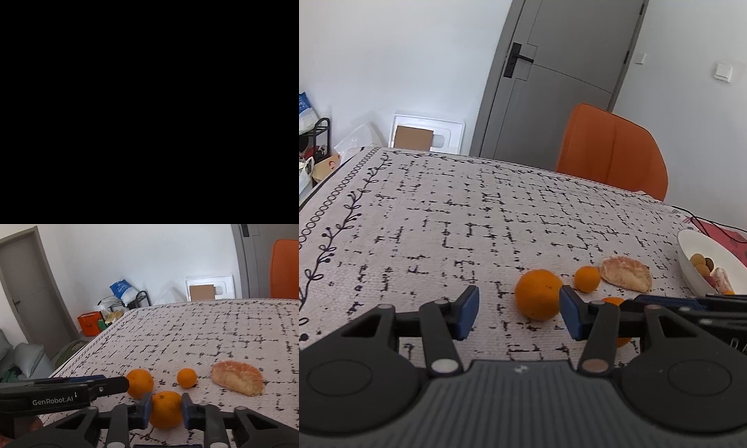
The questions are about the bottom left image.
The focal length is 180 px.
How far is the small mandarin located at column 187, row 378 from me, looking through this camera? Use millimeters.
211mm.
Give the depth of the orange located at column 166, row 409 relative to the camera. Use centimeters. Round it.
13cm.
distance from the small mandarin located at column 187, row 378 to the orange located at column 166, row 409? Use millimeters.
89mm.
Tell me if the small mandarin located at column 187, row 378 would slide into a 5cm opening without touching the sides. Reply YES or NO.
YES.
